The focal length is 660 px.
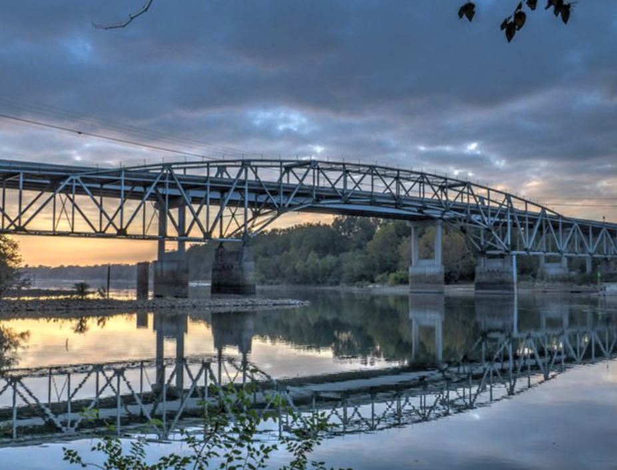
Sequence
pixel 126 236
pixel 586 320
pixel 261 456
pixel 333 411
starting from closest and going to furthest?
pixel 261 456 < pixel 333 411 < pixel 586 320 < pixel 126 236

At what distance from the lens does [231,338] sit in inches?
1202

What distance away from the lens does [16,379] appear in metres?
18.1

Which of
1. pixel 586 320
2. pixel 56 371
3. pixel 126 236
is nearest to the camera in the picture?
pixel 56 371

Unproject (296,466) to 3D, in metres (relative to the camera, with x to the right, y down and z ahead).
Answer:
(-0.13, 2.57, 7.34)

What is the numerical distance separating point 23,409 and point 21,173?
45.6 meters

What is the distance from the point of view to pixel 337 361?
23531 millimetres

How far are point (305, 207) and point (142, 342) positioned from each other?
51.0 metres

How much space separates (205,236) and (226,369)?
47.5 metres

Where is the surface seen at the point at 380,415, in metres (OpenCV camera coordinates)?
(1.56, 3.93, 14.36)

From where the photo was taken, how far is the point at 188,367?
68.2ft

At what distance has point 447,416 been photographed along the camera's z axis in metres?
14.1

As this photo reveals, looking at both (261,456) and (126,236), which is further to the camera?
(126,236)

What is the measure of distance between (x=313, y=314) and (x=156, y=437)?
40.1m

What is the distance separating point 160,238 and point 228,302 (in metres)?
11.1

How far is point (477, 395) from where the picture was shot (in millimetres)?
16625

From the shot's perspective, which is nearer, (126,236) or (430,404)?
(430,404)

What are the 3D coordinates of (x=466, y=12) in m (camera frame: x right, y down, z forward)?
(1.29, -1.82, 5.41)

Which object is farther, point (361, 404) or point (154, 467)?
point (361, 404)

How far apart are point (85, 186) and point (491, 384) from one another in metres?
49.2

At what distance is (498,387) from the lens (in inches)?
707

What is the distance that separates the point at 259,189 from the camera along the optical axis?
74.9 metres

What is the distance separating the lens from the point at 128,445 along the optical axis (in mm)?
11305
